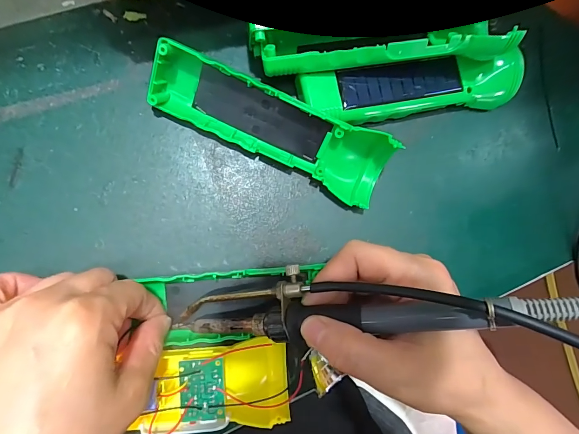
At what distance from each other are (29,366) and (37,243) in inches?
4.48

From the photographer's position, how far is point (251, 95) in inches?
8.97

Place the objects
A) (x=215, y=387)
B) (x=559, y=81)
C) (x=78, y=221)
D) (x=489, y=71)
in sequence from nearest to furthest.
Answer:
(x=215, y=387) → (x=78, y=221) → (x=489, y=71) → (x=559, y=81)

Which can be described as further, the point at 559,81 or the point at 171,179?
the point at 559,81

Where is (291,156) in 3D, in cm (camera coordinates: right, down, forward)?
(0.2, -4.3, 24.0)

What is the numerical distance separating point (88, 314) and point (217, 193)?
114mm

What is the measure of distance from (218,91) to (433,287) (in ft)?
0.60

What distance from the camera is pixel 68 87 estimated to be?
0.23m

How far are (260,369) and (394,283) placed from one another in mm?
115

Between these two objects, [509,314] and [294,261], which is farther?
[294,261]

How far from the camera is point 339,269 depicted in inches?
7.01

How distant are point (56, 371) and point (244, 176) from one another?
0.15 meters

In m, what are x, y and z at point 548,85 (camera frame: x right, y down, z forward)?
(0.216, -0.109, 0.280)

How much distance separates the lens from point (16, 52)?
22.6 centimetres

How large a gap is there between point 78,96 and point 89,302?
5.96 inches

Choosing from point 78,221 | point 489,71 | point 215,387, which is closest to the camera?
point 215,387

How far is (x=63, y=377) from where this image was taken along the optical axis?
5.34 inches

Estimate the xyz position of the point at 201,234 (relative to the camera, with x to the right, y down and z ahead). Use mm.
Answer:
(-60, 12, 235)

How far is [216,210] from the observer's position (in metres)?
0.24

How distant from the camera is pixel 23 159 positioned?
0.22 m

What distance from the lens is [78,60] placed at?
0.23 meters

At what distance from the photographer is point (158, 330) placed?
0.20 meters

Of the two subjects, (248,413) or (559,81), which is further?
(559,81)
